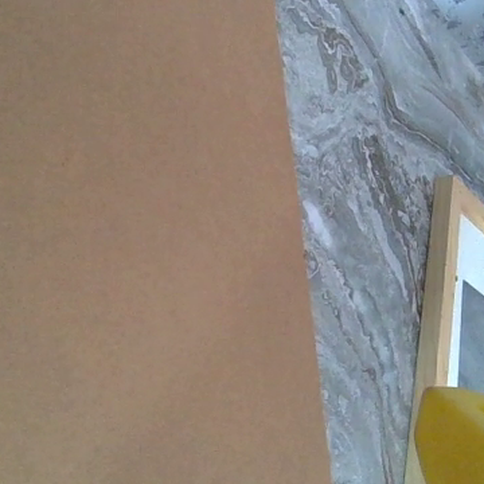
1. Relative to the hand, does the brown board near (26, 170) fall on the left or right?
left
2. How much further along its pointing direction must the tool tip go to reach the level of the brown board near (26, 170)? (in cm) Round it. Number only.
12
